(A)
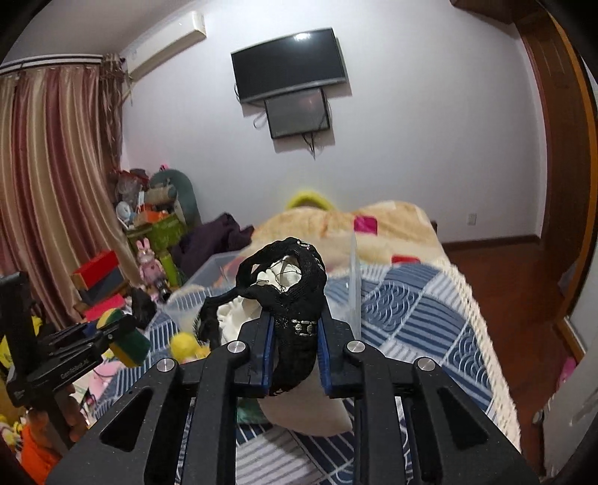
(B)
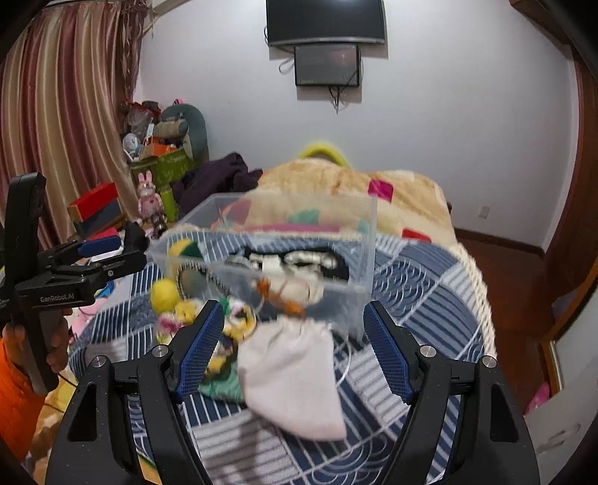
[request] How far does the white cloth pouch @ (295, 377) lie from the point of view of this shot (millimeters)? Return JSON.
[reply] {"answer_mm": 135}
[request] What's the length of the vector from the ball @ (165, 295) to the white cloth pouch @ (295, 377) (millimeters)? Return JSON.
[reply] {"answer_mm": 182}
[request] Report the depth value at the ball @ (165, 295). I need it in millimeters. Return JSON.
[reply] {"answer_mm": 234}
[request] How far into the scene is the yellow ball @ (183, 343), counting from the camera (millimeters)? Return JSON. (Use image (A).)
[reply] {"answer_mm": 262}
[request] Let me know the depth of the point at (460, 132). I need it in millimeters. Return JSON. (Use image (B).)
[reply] {"answer_mm": 1061}
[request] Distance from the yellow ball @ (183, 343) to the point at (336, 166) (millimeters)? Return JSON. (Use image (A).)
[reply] {"answer_mm": 1469}
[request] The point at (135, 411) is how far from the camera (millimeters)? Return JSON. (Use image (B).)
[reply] {"answer_mm": 146}
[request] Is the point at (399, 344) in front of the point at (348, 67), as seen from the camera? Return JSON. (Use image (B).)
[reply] {"answer": true}
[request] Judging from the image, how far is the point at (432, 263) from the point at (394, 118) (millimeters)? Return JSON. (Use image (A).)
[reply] {"answer_mm": 1336}
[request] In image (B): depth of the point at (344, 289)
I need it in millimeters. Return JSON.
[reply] {"answer_mm": 166}
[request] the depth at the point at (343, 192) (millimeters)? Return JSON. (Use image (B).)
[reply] {"answer_mm": 707}
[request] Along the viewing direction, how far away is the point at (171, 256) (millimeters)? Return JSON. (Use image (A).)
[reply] {"answer_mm": 1002}
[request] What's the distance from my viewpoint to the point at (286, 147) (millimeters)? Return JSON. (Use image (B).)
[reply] {"answer_mm": 1528}
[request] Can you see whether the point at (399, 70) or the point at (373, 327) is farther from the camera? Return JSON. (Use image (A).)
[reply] {"answer": "point at (399, 70)"}
